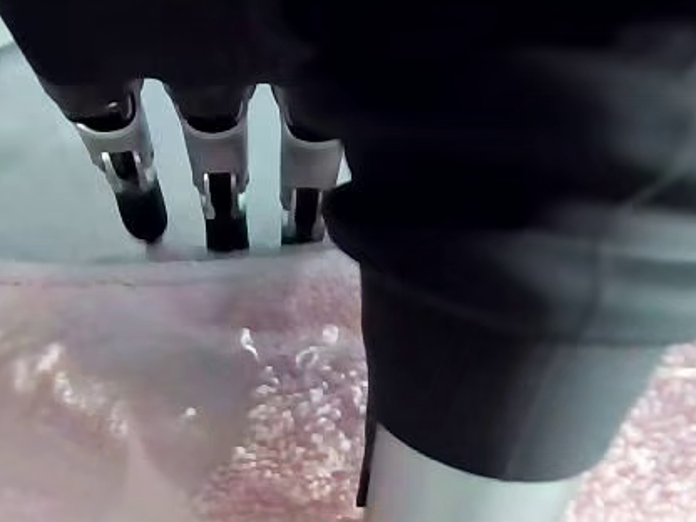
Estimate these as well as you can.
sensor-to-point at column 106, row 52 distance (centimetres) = 7.5
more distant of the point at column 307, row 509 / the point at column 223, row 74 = point at column 307, row 509
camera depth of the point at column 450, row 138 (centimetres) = 5.5
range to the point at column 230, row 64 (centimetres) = 7.3
